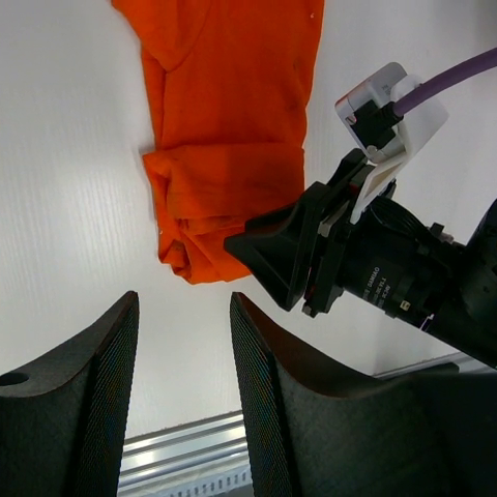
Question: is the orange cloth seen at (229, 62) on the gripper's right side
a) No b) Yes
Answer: b

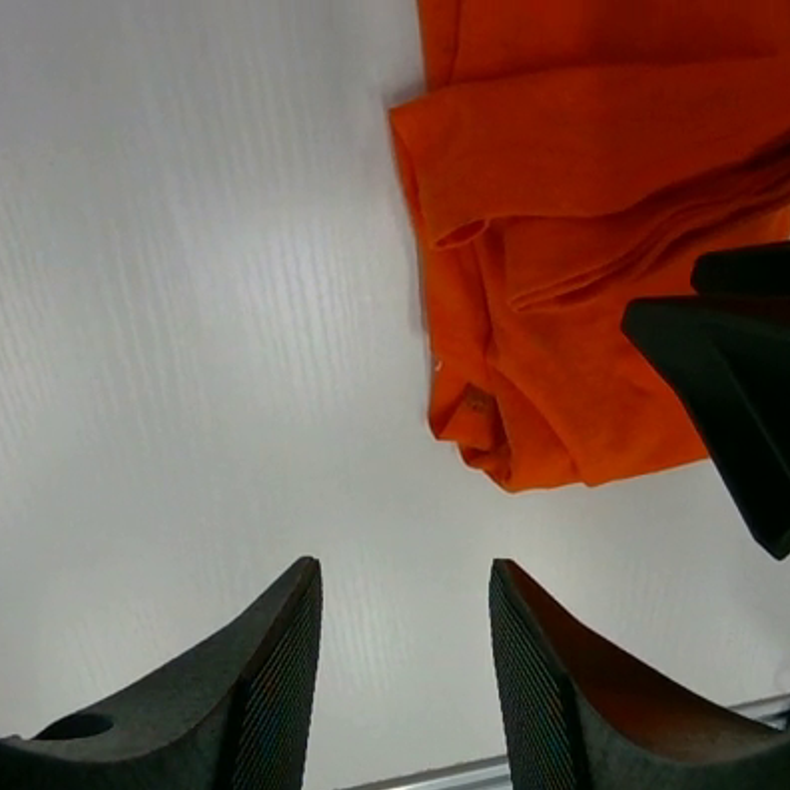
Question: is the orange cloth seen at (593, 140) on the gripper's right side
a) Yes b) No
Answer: a

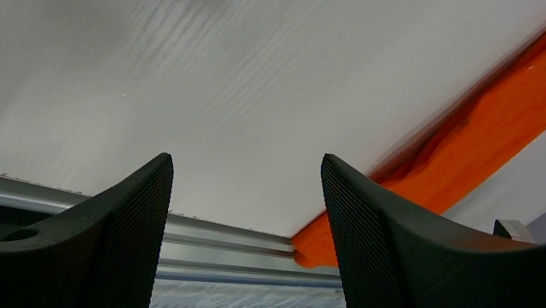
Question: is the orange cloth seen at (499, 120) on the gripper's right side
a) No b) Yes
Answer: b

